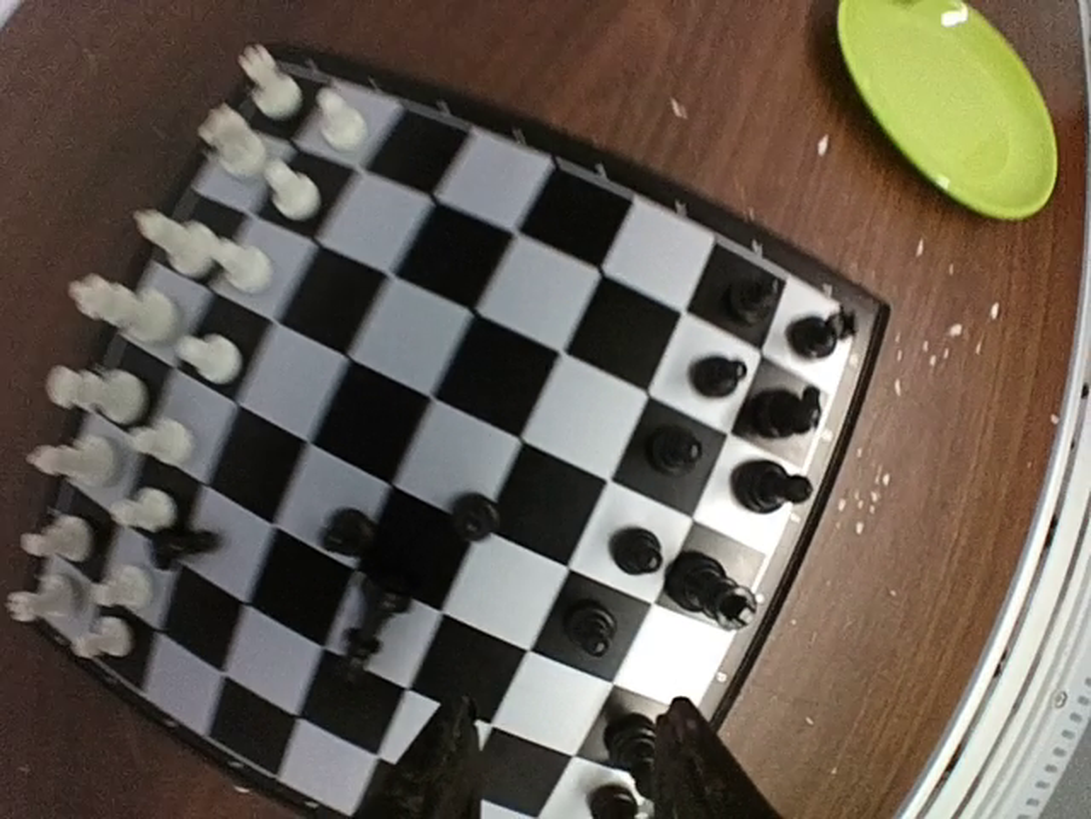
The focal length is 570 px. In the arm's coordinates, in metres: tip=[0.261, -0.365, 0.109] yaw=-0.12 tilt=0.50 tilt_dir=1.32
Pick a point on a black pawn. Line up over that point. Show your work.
Black pawn: at (762, 485)
Where the gripper would land: (548, 607)
Error right in the image ≈ 0.070 m
Error up in the image ≈ 0.040 m
Image right, in the arm's axes = (cos(yaw), sin(yaw)) = (cos(-0.12), sin(-0.12)) = (0.993, -0.120)
Image up, in the arm's axes = (-sin(yaw), cos(yaw)) = (0.120, 0.993)
Move = error right × image right + error up × image up = 0.070 × (0.993, -0.120) + 0.040 × (0.120, 0.993) = (0.074, 0.031) m
Target = tip + move = (0.261, -0.365) + (0.074, 0.031) = (0.335, -0.334) m
Distance to move = √(0.074² + 0.031²) = 0.080 m
Already lined up (within 0.02 m)? 0.080 ≥ 0.02, so no
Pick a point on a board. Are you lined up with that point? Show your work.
Board: at (490, 314)
Where the gripper would land: (548, 607)
Error right in the image ≈ -0.020 m
Error up in the image ≈ 0.096 m
Image right, in the arm's axes = (cos(yaw), sin(yaw)) = (cos(-0.12), sin(-0.12)) = (0.993, -0.120)
Image up, in the arm's axes = (-sin(yaw), cos(yaw)) = (0.120, 0.993)
Move = error right × image right + error up × image up = -0.020 × (0.993, -0.120) + 0.096 × (0.120, 0.993) = (-0.008, 0.098) m
Target = tip + move = (0.261, -0.365) + (-0.008, 0.098) = (0.253, -0.267) m
Distance to move = √((-0.008)² + 0.098²) = 0.098 m
Lined up (within 0.02 m)? 0.098 ≥ 0.02, so no
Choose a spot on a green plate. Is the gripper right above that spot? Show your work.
Green plate: at (938, 75)
Where the gripper would land: (548, 607)
Error right in the image ≈ 0.207 m
Error up in the image ≈ 0.251 m
Image right, in the arm's axes = (cos(yaw), sin(yaw)) = (cos(-0.12), sin(-0.12)) = (0.993, -0.120)
Image up, in the arm's axes = (-sin(yaw), cos(yaw)) = (0.120, 0.993)
Move = error right × image right + error up × image up = 0.207 × (0.993, -0.120) + 0.251 × (0.120, 0.993) = (0.236, 0.224) m
Target = tip + move = (0.261, -0.365) + (0.236, 0.224) = (0.497, -0.141) m
Distance to move = √(0.236² + 0.224²) = 0.325 m
Lined up (within 0.02 m)? 0.325 ≥ 0.02, so no
